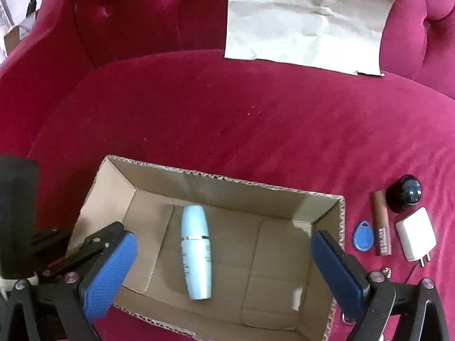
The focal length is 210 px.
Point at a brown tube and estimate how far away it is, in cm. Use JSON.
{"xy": [379, 198], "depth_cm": 19.0}
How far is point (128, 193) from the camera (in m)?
0.222
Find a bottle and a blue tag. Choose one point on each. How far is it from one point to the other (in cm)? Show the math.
Bottle: at (195, 243), depth ≈ 18.0 cm
Blue tag: at (363, 237), depth ≈ 18.4 cm
Offset in the image plane ≈ 17.5 cm
Depth offset = 18.4 - 18.0 = 0.4 cm
Total distance = sqrt(offset in the image plane^2 + depth offset^2) = sqrt(17.5^2 + 0.4^2) = 17.5 cm
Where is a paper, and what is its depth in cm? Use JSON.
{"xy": [298, 6], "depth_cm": 27.8}
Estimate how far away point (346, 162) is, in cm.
22.9
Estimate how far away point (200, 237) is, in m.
0.183
